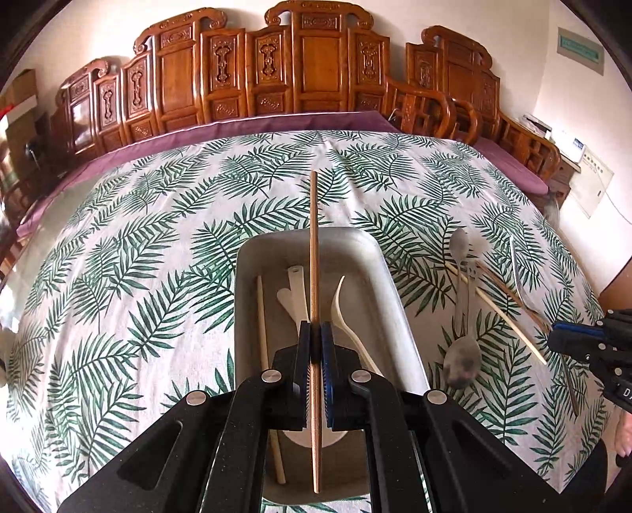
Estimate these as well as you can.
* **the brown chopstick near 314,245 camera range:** 15.1cm.
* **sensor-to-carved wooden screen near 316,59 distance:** 82.9cm.
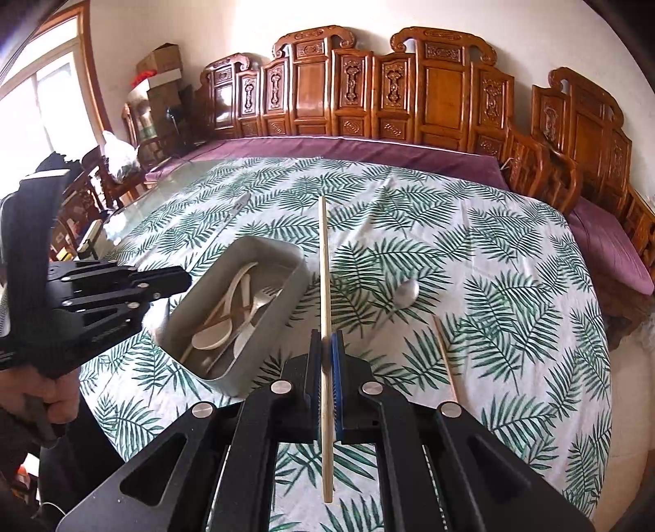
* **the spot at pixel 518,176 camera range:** 66.6cm.
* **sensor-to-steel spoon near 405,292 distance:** 32.0cm.
